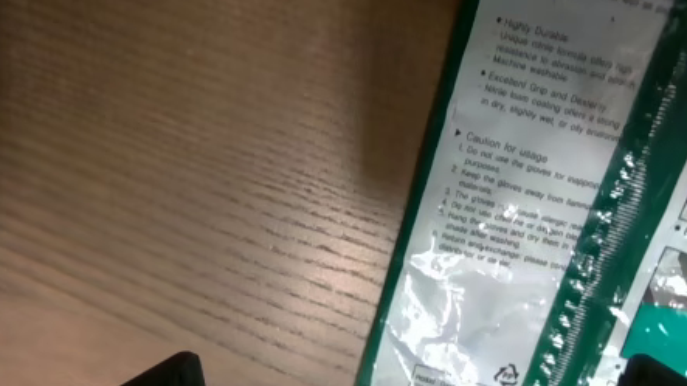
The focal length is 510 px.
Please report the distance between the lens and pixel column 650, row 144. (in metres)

~0.132 metres

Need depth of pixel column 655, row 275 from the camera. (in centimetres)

~13.9 centimetres

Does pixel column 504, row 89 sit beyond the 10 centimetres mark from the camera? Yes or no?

Yes

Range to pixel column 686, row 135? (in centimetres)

~12.9 centimetres

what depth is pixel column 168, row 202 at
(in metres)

~0.182 metres

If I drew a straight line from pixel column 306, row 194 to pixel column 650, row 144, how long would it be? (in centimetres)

~10.6 centimetres

